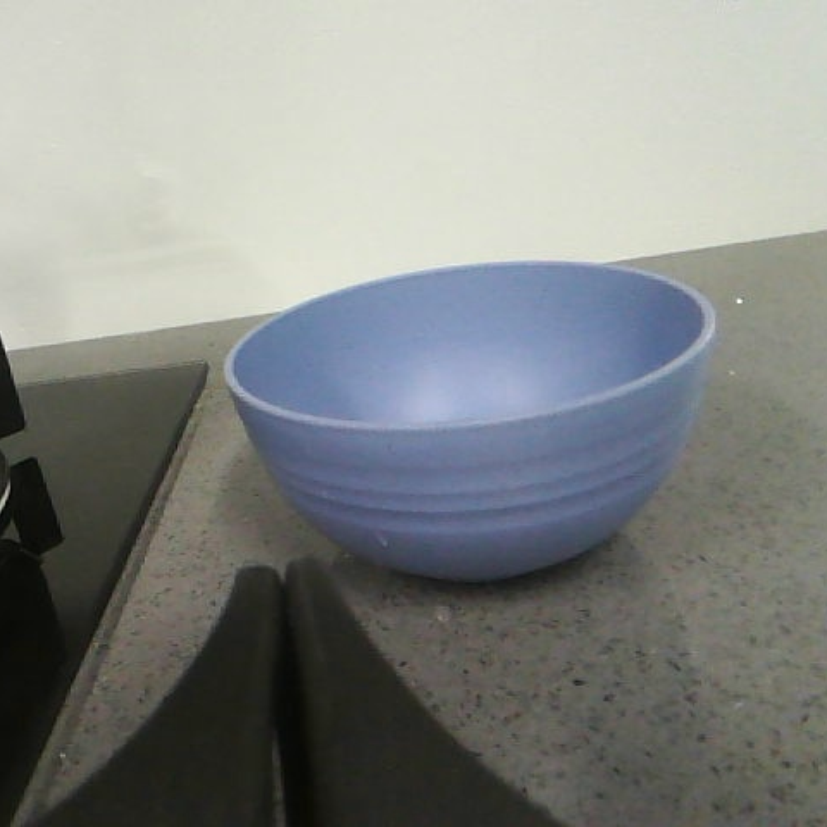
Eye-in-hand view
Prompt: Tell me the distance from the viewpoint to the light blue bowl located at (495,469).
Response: 8 inches

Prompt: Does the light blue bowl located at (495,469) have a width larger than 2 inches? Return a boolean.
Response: True

